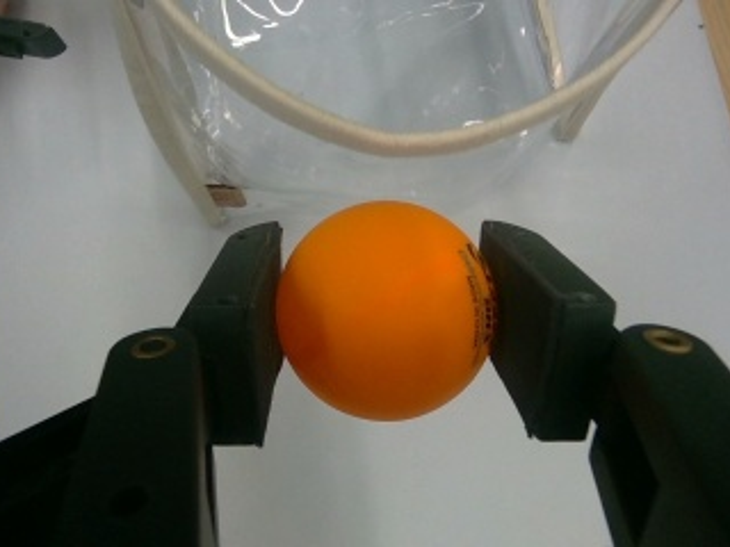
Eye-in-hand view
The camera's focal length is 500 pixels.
<question>I'd like the distance from the camera to the spot at pixel (715, 363).</question>
<answer>approximately 69 mm</answer>
<question>How much distance separates the camera from the orange ball at (384, 308)?</question>
<answer>approximately 85 mm</answer>
<question>How far does the camera sit from the spot at pixel (667, 140)?</question>
<answer>approximately 316 mm</answer>
<question>i need the depth for the white bench at (69, 229)</question>
<answer>approximately 316 mm</answer>
<question>Please determine how far apart the orange ball at (384, 308) and the white bench at (69, 229) are.</question>
<answer>approximately 306 mm</answer>
<question>Tell me the distance from the viewpoint to the spot at pixel (523, 338).</question>
<answer>approximately 86 mm</answer>
<question>How far does the spot at pixel (498, 194) lie from the point of view of this shot?</question>
<answer>approximately 315 mm</answer>
<question>What's the as-the-crow-flies distance from the spot at pixel (445, 436) to the spot at pixel (473, 463)?</question>
<answer>approximately 23 mm</answer>
